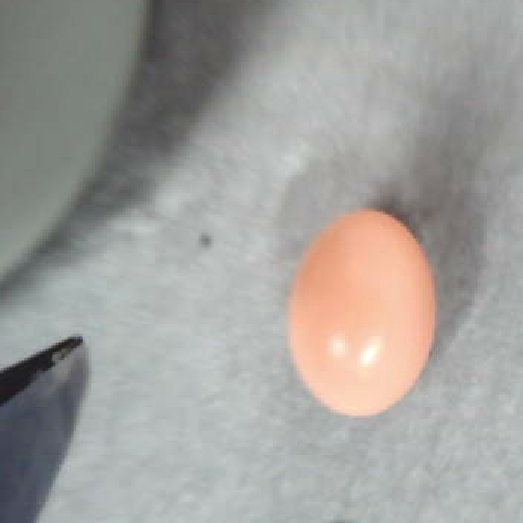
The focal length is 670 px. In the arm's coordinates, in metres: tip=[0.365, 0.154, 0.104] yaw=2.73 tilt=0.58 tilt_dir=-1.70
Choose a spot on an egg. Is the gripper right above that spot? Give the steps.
Egg: pixel (363, 312)
Going straight down, the gripper lands at: (362, 355)
Error right in the picture: about 0.001 m
Error up in the picture: about 0.011 m
Picture right, in the arm's axes = (cos(yaw), sin(yaw)) = (cos(2.73), sin(2.73)) = (-0.916, 0.400)
Picture up, in the arm's axes = (-sin(yaw), cos(yaw)) = (-0.400, -0.916)
Move = error right * picture right + error up * picture up = 0.001 * (-0.916, 0.400) + 0.011 * (-0.400, -0.916) = (-0.005, -0.010) m
Goal = tip + move = (0.365, 0.154) + (-0.005, -0.010) = (0.360, 0.144) m
Distance to move = sqrt((-0.005)^2 + (-0.010)^2) = 0.011 m
Lined up (within 0.02 m)? 0.011 < 0.02, so yes
